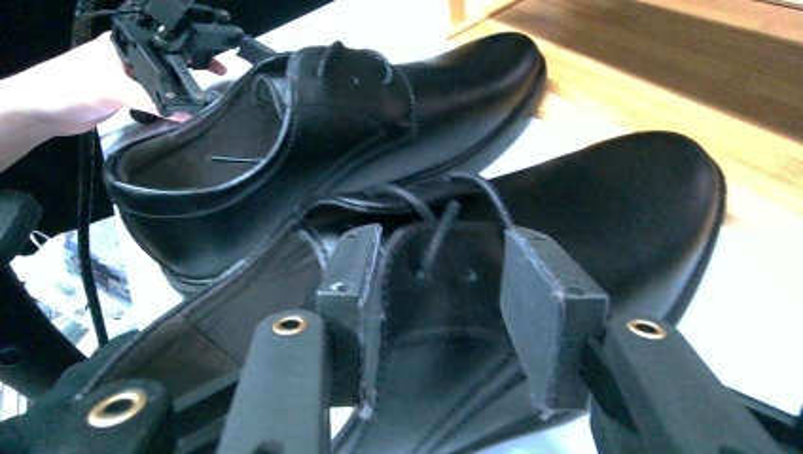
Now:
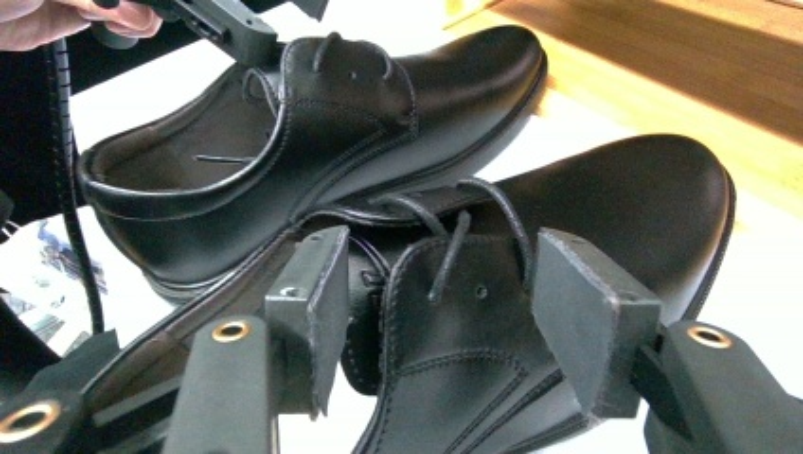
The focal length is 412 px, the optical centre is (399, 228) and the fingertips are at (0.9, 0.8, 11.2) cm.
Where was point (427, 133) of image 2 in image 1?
[428, 134]
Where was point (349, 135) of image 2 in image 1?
[352, 136]
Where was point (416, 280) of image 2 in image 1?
[406, 261]
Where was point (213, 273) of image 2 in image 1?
[224, 266]
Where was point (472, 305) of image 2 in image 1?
[459, 286]
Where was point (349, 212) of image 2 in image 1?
[346, 201]
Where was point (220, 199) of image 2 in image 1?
[233, 197]
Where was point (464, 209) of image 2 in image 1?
[454, 198]
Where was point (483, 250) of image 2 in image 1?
[471, 235]
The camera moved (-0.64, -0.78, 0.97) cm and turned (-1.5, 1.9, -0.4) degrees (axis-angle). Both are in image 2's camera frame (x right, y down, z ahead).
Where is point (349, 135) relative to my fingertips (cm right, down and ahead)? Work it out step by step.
In image 1: (352, 136)
Lens distortion: small
Corrected for the turn = (352, 136) rotated by (1.5, -1.9, 0.4) degrees = (338, 124)
Parallax in x = 338 - 349 = -11 px
Pixels from centre = 338 - 399 = -61 px
Depth = (focal length · move right - pixels from centre · move ahead) / parallax = (412 · (-0.64) - (-61) · 0.97) / (-11) = (-263.68 - (-59.17)) / (-11) = -204.51 / (-11) = 18.6 cm
Right of the camera = (x - centre x) · depth / focal length = (349 - 399) · 18.6 / 412 = -2.3 cm
Down from the camera = (y - centre y) · depth / focal length = (135 - 228) · 18.6 / 412 = -4.2 cm
Offset = (right, down, depth) - fingertips = (-2.3, -4.2, 18.6) - (0.9, 0.8, 11.2) = (-3.2, -5.0, 7.4) cm
If I closed now, would that point be between the fingertips? no
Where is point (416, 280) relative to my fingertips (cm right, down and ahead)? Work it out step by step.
In image 1: (406, 261)
Lens distortion: small
Corrected for the turn = (406, 261) rotated by (1.5, -1.9, 0.4) degrees = (392, 250)
Parallax in y = 250 - 280 = -30 px
Pixels from centre = 250 - 228 = 22 px
Depth = (focal length · move down - pixels from centre · move ahead) / parallax = (412 · (-0.78) - 22 · 0.97) / (-30) = (-321.36 - 21.34) / (-30) = -342.7 / (-30) = 11.4 cm
Right of the camera = (x - centre x) · depth / focal length = (416 - 399) · 11.4 / 412 = 0.5 cm
Down from the camera = (y - centre y) · depth / focal length = (280 - 228) · 11.4 / 412 = 1.4 cm
Offset = (right, down, depth) - fingertips = (0.5, 1.4, 11.4) - (0.9, 0.8, 11.2) = (-0.4, 0.6, 0.2) cm
If I closed now, would that point be between the fingertips? yes
